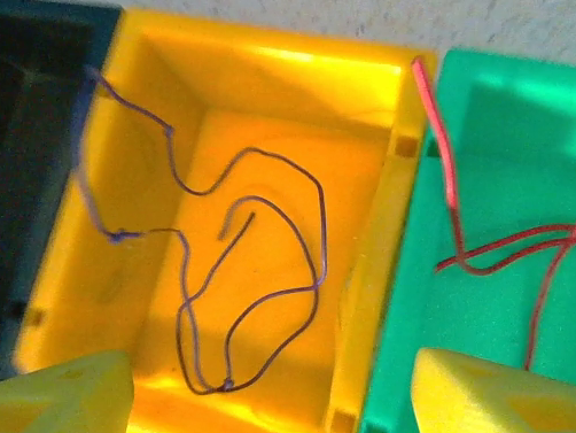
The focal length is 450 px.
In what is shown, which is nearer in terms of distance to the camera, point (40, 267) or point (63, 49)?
point (40, 267)

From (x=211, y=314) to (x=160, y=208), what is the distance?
5.9 centimetres

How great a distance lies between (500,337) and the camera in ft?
0.662

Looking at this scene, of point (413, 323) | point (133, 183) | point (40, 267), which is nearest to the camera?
point (413, 323)

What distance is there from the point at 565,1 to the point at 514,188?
0.098 m

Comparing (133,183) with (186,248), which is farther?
(186,248)

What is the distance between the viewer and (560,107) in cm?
14.9

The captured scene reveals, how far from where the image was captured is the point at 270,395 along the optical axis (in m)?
0.215

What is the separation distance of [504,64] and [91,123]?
0.477 ft

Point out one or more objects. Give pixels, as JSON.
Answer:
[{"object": "red cable", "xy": [446, 174]}, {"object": "purple cable", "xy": [322, 254]}]

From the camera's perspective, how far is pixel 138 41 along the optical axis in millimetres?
170

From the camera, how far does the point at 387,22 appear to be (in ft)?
0.771

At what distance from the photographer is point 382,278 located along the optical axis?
0.142m

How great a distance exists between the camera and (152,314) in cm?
22.8

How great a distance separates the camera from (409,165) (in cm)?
14.5

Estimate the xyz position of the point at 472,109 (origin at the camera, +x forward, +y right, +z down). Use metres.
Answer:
(0.165, 0.067, -0.039)

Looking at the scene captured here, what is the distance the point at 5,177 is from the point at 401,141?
9.11 inches

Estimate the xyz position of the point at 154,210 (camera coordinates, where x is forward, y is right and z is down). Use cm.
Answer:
(21.6, -6.5, -0.3)
